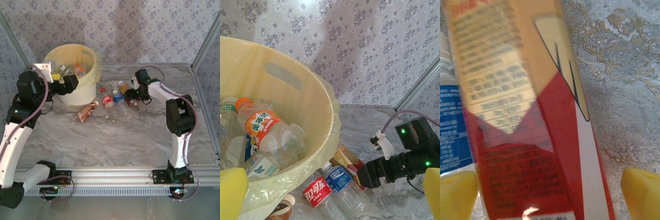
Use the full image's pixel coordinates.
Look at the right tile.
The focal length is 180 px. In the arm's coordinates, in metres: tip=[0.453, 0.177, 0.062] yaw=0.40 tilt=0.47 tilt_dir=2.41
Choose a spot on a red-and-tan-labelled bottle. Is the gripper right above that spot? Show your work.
Red-and-tan-labelled bottle: at (523, 106)
Spot straight below the gripper: (549, 178)
Offset right in the picture ≈ -0.005 m
Offset up in the picture ≈ 0.038 m
Picture right, in the arm's axes = (cos(yaw), sin(yaw)) = (cos(0.40), sin(0.40)) = (0.921, 0.389)
Picture up, in the arm's axes = (-sin(yaw), cos(yaw)) = (-0.389, 0.921)
Move = offset right * picture right + offset up * picture up = -0.005 * (0.921, 0.389) + 0.038 * (-0.389, 0.921) = (-0.019, 0.033) m
Goal = tip + move = (0.453, 0.177) + (-0.019, 0.033) = (0.434, 0.210) m
Length of the move = sqrt((-0.019)^2 + 0.033^2) = 0.038 m
Lined up (within 0.02 m)? 0.038 >= 0.02, so no
